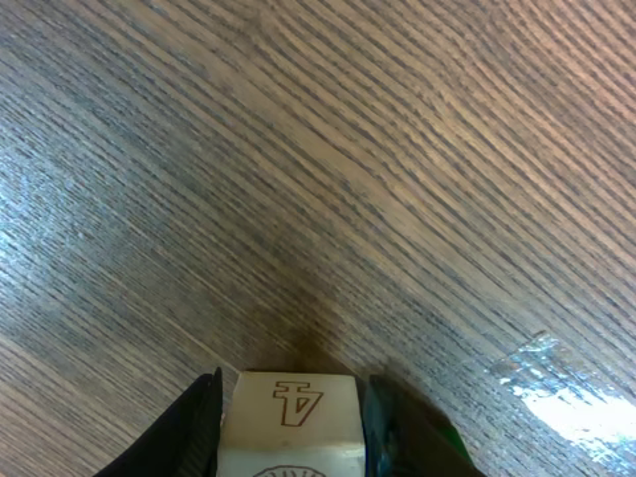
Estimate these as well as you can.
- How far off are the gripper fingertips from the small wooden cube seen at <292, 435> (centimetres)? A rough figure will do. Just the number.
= 1
